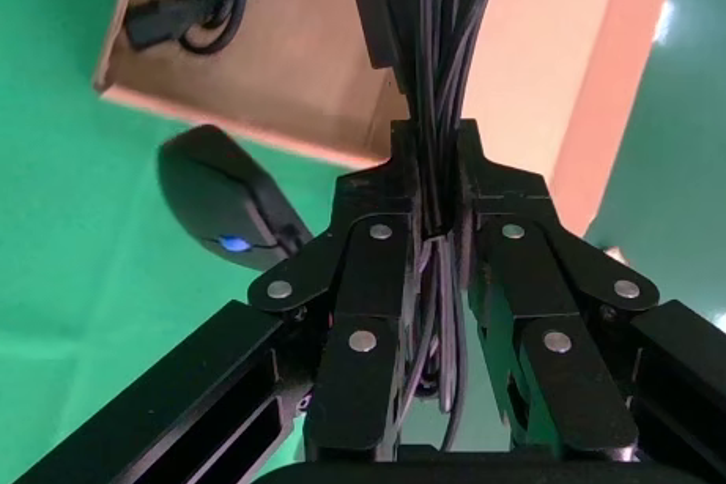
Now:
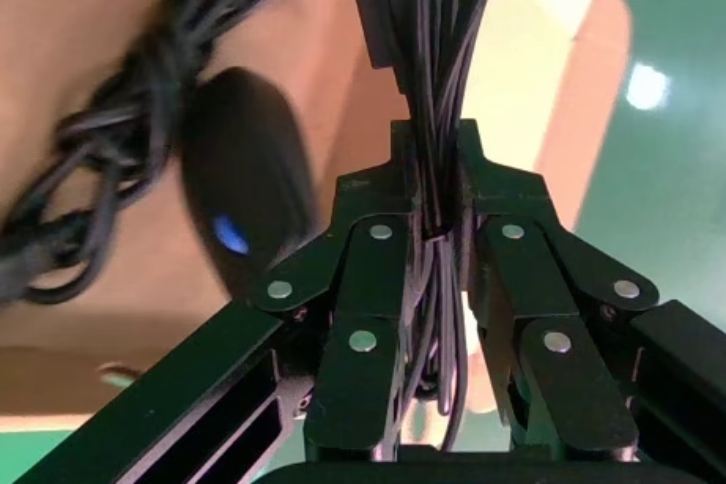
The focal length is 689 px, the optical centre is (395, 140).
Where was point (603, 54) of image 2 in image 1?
out of view
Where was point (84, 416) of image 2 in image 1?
[219, 118]
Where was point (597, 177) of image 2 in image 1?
[655, 54]
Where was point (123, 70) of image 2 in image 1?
out of view
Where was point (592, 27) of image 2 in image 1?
out of view
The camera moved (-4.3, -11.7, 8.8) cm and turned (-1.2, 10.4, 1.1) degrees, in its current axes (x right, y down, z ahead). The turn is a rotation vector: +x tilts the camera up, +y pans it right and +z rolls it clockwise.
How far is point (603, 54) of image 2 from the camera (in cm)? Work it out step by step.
Same point in image 1: out of view, so can't triangulate
Depth by eye ~ 48.5 cm
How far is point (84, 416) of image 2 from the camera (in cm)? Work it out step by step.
Same point in image 1: (219, 118)
Lens distortion: small
Without the rotation = (219, 118) rotated by (1.2, -10.4, -1.1) degrees = (77, 106)
Disparity in y = 106 - 416 = -310 px
Pixels from centre = 106 - 140 = -34 px
Depth = (focal length * move down - pixels from centre * move ahead) / disparity = (689 * (-11.7) - (-34) * 8.8) / (-310) = (-8061.3 - (-299.2)) / (-310) = -7762.1 / (-310) = 25.0 cm
